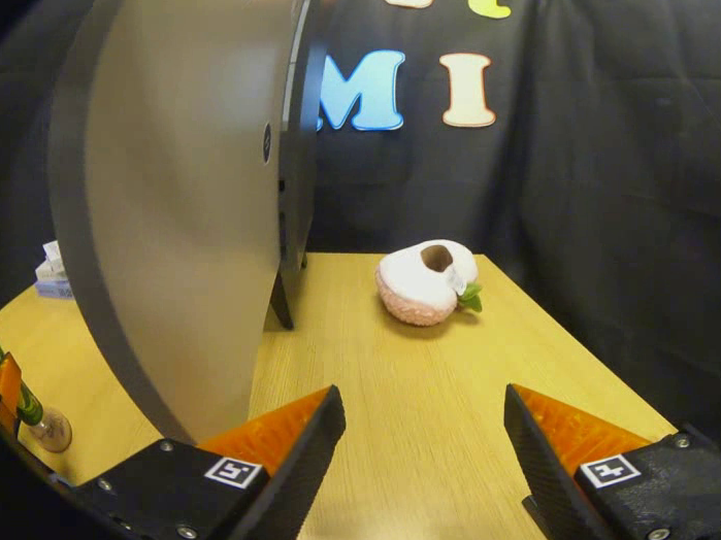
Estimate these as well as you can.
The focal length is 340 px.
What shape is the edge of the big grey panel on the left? Curved, like an arc
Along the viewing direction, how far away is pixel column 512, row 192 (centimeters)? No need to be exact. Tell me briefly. The distance between the lens and pixel column 512, row 192 is 90 centimeters.
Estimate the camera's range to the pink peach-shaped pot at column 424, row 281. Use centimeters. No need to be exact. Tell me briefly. The depth of the pink peach-shaped pot at column 424, row 281 is 47 centimeters.
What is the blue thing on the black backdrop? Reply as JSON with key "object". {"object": "letter M"}
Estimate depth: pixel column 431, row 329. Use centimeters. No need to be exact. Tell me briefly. The estimated depth of pixel column 431, row 329 from the camera is 51 centimeters.
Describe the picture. A gripper with orange-padded fingers reaches over a light wooden table holding a pink and white fruit-like plush and a large grey curved panel, with colourful letters on a black backdrop behind.
